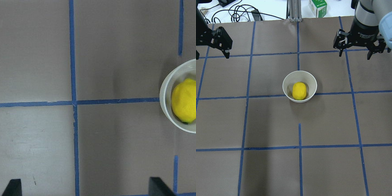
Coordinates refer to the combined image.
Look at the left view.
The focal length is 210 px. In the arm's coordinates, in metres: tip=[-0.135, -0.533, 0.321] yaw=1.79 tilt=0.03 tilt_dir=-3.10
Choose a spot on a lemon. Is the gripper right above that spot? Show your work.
Lemon: pixel (189, 100)
Spot straight below the gripper: (73, 121)
Gap right in the picture ≈ 0.237 m
Gap up in the picture ≈ 0.046 m
Picture right, in the arm's axes = (cos(yaw), sin(yaw)) = (cos(1.79), sin(1.79)) = (-0.217, 0.976)
Picture up, in the arm's axes = (-sin(yaw), cos(yaw)) = (-0.976, -0.217)
Move = gap right × picture right + gap up × picture up = 0.237 × (-0.217, 0.976) + 0.046 × (-0.976, -0.217) = (-0.096, 0.221) m
Target = tip + move = (-0.135, -0.533) + (-0.096, 0.221) = (-0.231, -0.312) m
Distance to move = √((-0.096)² + 0.221²) = 0.241 m
Lined up (within 0.02 m)? 0.241 ≥ 0.02, so no
